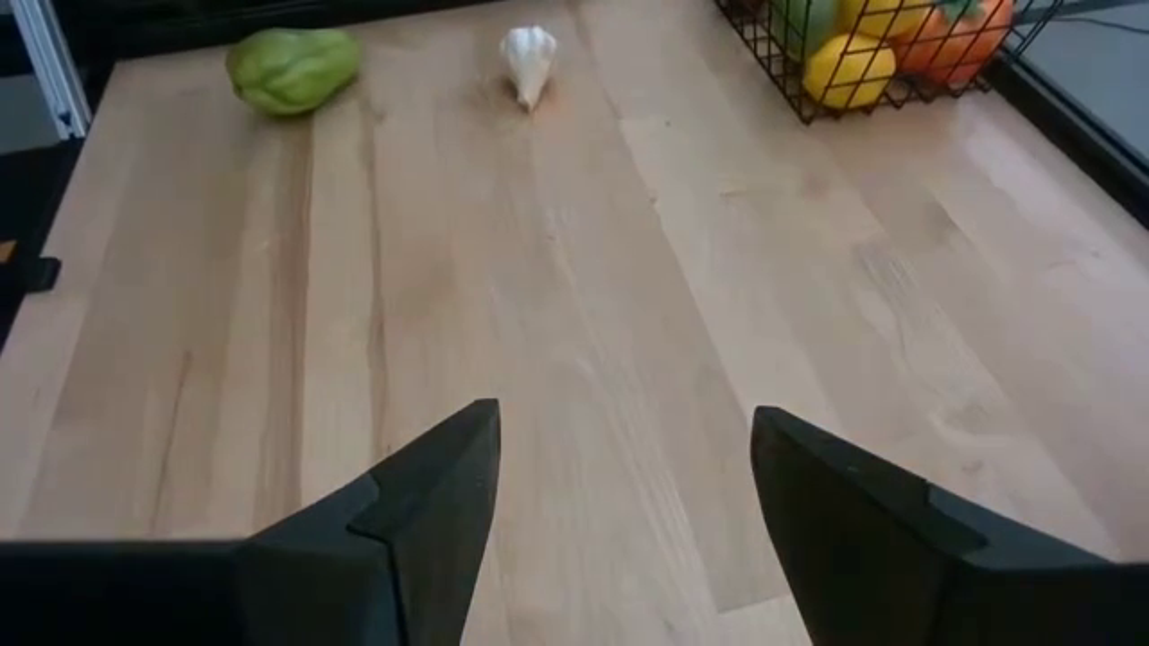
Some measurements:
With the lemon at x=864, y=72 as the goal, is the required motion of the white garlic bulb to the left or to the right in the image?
right
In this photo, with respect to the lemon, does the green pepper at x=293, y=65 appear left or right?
left
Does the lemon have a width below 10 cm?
Yep.
